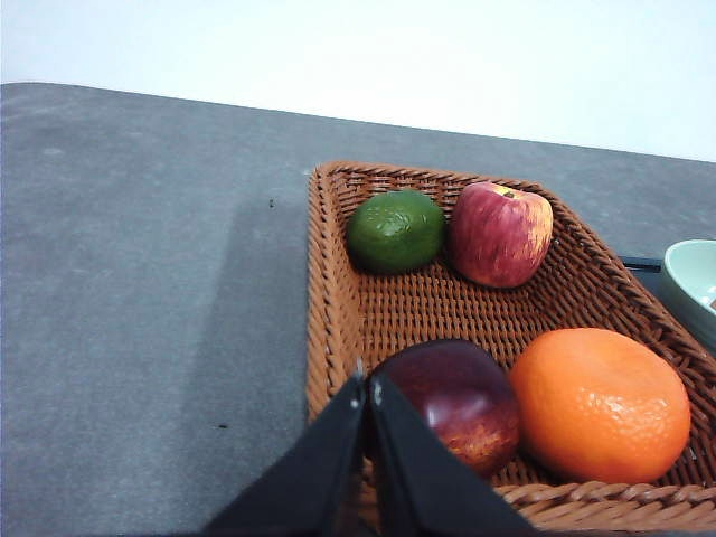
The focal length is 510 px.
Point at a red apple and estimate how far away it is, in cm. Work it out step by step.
Position in the image: (499, 235)
Endpoints: (450, 224), (548, 250)
Size in pixels = √((548 - 450)² + (250 - 224)²) = 101 px
True size ≈ 6.8 cm
Distance = focal length · true size / size in pixels = 510 · 6.8 / 101 = 34.3 cm
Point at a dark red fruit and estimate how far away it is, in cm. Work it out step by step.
Position in the image: (452, 401)
Endpoints: (415, 345), (515, 451)
Size in pixels = √((515 - 415)² + (451 - 345)²) = 146 px
True size ≈ 5.8 cm
Distance = focal length · true size / size in pixels = 510 · 5.8 / 146 = 20.3 cm
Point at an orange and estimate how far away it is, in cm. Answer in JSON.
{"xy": [600, 403], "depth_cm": 20.9}
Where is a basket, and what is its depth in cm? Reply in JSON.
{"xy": [327, 280], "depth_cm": 25.6}
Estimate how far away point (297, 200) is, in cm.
47.5
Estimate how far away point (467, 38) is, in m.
0.665
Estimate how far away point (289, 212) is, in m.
0.455
